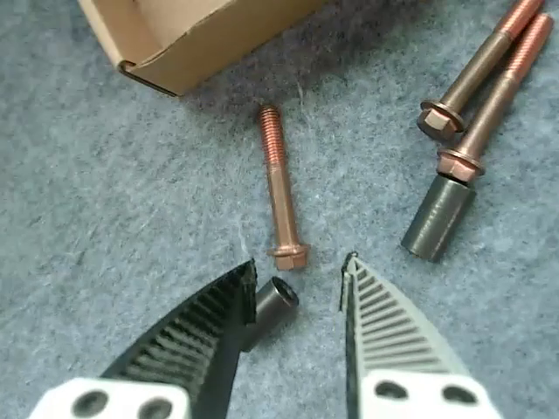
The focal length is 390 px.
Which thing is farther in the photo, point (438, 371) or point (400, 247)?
point (400, 247)

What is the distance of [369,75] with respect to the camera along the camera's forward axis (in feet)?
0.582

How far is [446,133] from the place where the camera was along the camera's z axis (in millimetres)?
162

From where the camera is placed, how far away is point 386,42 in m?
0.175

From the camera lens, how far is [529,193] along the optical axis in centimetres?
16.9

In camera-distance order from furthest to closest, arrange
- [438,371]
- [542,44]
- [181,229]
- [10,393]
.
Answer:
[10,393] > [181,229] > [542,44] > [438,371]

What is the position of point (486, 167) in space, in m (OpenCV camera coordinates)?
(0.089, -0.018, 0.171)

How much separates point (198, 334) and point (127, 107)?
0.475 feet

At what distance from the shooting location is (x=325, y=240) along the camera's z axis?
186 millimetres

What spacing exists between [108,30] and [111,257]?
0.372 feet

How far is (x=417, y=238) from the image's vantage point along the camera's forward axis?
16.5cm

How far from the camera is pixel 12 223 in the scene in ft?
0.716

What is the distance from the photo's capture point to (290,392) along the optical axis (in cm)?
19.6

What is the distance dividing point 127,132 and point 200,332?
138mm

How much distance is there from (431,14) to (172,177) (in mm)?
140

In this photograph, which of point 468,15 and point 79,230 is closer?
point 468,15

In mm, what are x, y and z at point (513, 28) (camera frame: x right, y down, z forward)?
(94, -73, 158)

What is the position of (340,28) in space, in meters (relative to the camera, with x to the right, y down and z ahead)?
(0.027, -0.082, 0.179)

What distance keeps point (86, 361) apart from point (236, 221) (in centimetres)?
11.6

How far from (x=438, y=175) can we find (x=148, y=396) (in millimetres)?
139

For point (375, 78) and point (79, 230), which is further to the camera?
point (79, 230)

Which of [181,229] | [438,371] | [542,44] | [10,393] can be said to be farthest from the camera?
[10,393]

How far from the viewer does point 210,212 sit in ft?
0.643
